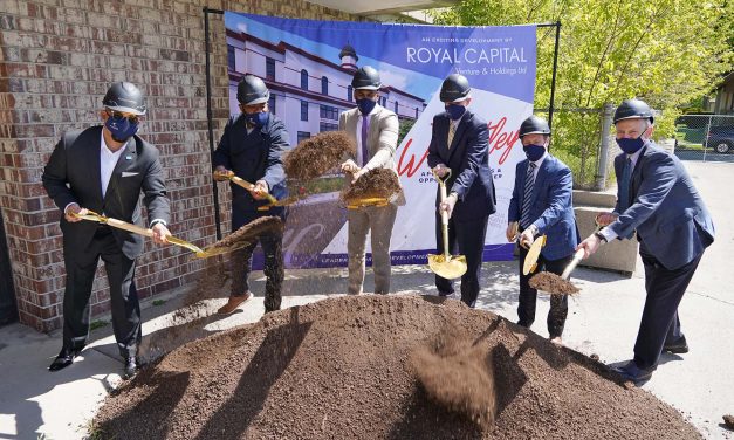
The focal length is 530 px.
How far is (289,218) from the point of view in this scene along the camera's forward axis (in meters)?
4.11

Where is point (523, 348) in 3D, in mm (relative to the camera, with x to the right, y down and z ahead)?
(904, 739, 3039)

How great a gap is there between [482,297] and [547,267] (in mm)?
1369

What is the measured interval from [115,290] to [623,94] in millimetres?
6118

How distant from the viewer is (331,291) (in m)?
4.98

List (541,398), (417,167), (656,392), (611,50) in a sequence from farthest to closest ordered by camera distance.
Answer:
(611,50) → (417,167) → (656,392) → (541,398)

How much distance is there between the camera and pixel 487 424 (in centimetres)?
257

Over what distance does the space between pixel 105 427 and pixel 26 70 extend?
245 cm

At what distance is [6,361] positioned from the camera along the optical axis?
3584 millimetres

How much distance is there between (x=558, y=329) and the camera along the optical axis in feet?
12.5

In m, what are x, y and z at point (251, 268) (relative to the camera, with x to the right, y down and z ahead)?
(-1.06, 0.45, 4.83)

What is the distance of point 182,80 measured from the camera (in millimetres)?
4762

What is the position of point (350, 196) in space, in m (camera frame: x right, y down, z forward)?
(-0.12, -0.18, 3.89)

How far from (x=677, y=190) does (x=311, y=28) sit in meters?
3.32

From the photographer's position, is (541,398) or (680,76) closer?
(541,398)

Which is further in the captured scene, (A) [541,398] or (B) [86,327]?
(B) [86,327]

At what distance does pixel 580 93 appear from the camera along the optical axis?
6.57m

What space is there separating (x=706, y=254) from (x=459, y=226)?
14.9ft

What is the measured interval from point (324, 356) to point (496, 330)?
103cm

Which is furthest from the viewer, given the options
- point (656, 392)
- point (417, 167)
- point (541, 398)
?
point (417, 167)

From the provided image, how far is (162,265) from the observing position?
4820mm

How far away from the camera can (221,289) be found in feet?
13.4
